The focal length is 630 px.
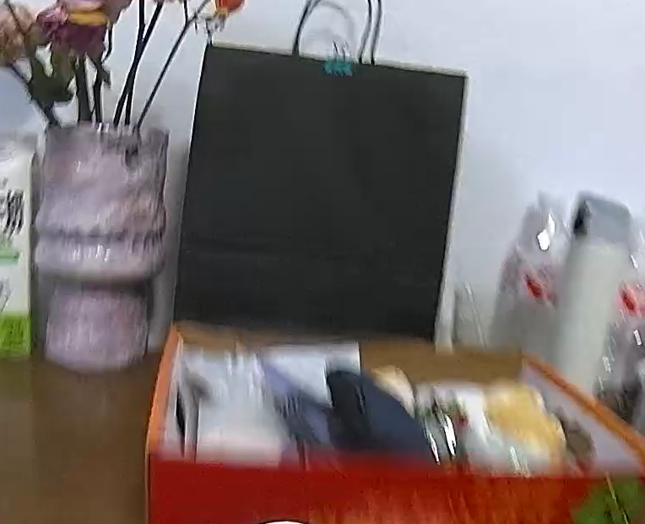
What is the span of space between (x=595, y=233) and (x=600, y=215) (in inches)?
0.74

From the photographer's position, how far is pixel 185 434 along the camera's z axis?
1.288 ft

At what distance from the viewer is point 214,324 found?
59.1cm

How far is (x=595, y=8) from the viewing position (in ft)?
2.207

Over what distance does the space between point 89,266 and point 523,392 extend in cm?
39.8

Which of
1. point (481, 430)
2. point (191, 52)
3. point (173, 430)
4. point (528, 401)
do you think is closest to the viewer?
point (173, 430)

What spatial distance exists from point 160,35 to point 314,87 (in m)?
0.195

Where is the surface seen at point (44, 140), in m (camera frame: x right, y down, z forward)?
(-0.273, -0.131, 0.584)

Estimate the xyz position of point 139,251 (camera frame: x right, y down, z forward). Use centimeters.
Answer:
(-17.1, -1.3, 58.2)

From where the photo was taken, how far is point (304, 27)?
2.161 feet

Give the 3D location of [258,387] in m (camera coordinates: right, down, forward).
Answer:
(-0.046, 0.089, 0.443)

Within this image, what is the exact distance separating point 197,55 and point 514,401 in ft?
1.547

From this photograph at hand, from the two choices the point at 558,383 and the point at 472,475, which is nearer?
the point at 472,475

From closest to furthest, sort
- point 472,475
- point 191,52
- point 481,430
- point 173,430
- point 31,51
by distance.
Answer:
point 472,475
point 173,430
point 481,430
point 31,51
point 191,52

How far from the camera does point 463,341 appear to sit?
0.642 m

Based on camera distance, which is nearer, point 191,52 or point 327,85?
point 327,85

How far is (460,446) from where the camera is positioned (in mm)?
423

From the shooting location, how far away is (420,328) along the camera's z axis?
1.976 feet

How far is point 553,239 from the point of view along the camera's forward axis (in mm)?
679

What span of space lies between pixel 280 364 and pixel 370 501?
0.710 ft

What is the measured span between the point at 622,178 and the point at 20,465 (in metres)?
0.704

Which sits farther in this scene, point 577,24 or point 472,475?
point 577,24

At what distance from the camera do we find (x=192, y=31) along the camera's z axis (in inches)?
25.44
